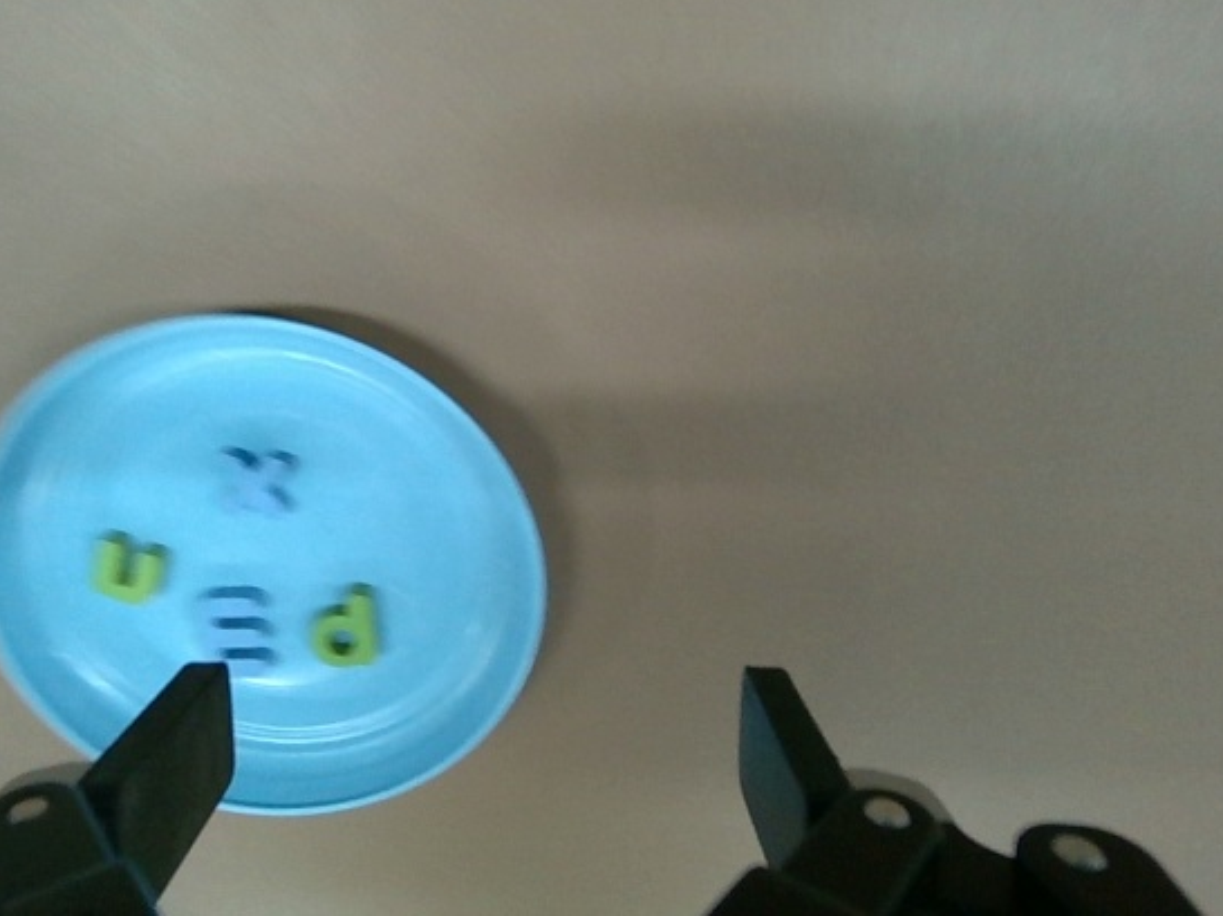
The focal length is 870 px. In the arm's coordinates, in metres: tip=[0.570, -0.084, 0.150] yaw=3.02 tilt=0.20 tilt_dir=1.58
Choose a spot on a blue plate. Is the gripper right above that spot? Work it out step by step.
Blue plate: pixel (247, 491)
Where the gripper would land: (498, 461)
Error right in the image ≈ -0.092 m
Error up in the image ≈ -0.016 m
Image right, in the arm's axes = (cos(yaw), sin(yaw)) = (cos(3.02), sin(3.02)) = (-0.993, 0.121)
Image up, in the arm's axes = (-sin(yaw), cos(yaw)) = (-0.121, -0.993)
Move = error right * image right + error up * image up = -0.092 * (-0.993, 0.121) + (-0.016) * (-0.121, -0.993) = (0.093, 0.005) m
Target = tip + move = (0.570, -0.084) + (0.093, 0.005) = (0.663, -0.079) m
Distance to move = sqrt(0.093^2 + 0.005^2) = 0.093 m
Lined up (within 0.02 m)? 0.093 >= 0.02, so no
